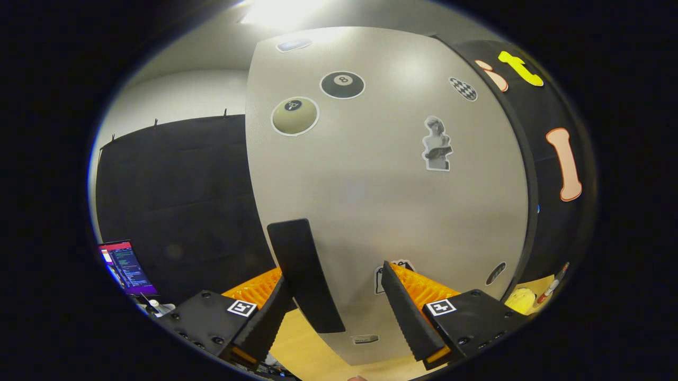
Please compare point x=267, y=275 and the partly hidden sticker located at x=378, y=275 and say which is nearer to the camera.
point x=267, y=275

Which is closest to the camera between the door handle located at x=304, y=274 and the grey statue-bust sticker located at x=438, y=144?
door handle

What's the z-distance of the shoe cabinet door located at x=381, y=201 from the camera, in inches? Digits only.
6.0

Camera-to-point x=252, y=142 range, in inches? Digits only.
5.6

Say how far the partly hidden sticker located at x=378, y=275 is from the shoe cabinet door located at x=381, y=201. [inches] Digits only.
3.3

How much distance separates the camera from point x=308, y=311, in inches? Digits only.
4.6

